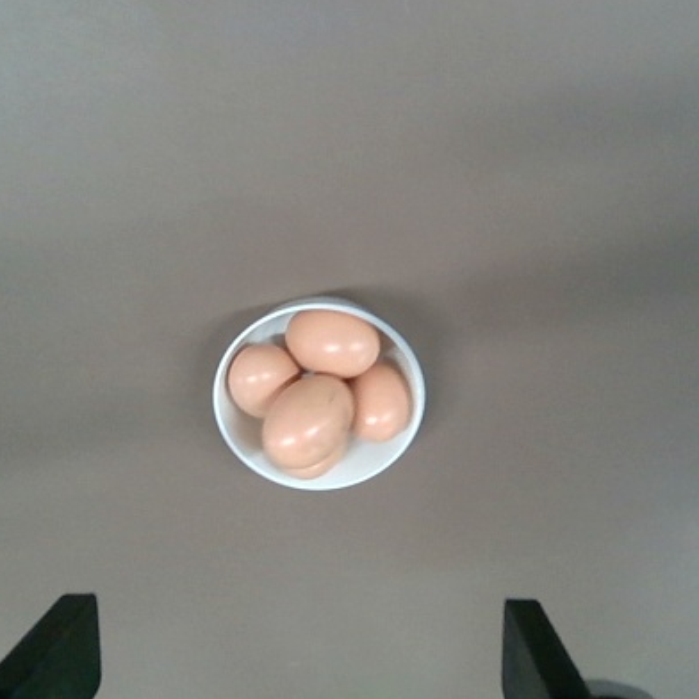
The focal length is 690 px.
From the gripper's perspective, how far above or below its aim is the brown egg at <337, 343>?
Up: 4.5 cm.

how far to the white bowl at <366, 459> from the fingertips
25.0 cm.

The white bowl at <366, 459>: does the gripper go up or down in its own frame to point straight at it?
Down.

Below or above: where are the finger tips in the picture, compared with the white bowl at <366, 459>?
Below.

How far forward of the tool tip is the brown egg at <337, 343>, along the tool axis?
22.2 cm.

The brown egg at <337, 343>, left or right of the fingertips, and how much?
Right: 0.5 cm.

